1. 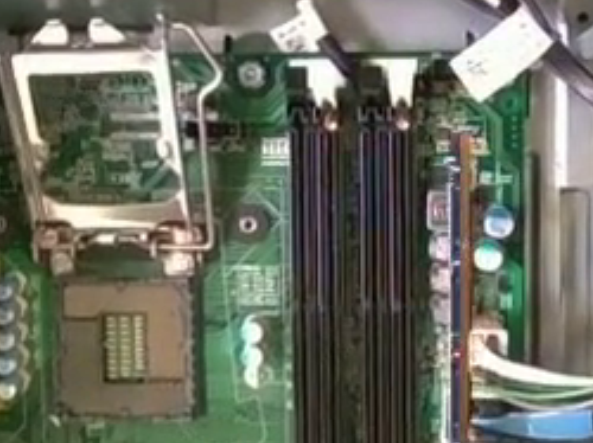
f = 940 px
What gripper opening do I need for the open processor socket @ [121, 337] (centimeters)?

4 centimeters

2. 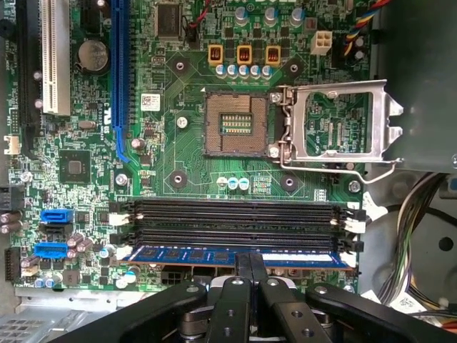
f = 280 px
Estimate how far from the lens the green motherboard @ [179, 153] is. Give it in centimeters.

19 centimeters

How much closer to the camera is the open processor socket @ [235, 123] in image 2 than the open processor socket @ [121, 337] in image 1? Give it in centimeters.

9 centimeters

